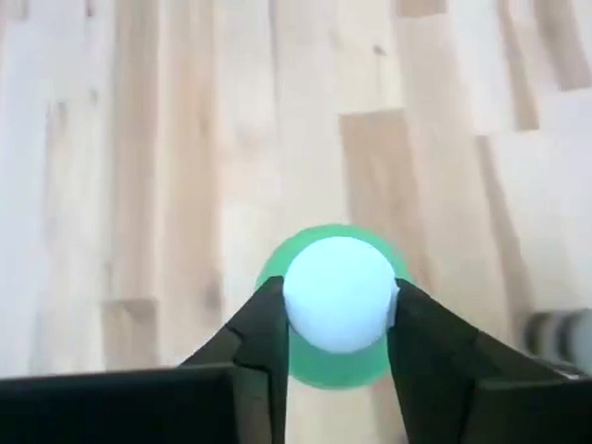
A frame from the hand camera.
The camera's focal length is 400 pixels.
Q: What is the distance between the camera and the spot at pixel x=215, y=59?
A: About 30.7cm.
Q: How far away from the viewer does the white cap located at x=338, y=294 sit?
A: About 9.1cm.
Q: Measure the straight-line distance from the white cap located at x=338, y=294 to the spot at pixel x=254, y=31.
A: About 27.6cm.
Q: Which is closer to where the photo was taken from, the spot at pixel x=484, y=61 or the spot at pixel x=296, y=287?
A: The spot at pixel x=296, y=287.
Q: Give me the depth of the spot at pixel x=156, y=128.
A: About 29.8cm.
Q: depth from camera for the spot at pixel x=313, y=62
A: About 29.7cm.
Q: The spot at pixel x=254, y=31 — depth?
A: About 30.9cm.
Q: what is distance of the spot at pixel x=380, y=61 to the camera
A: About 29.1cm.
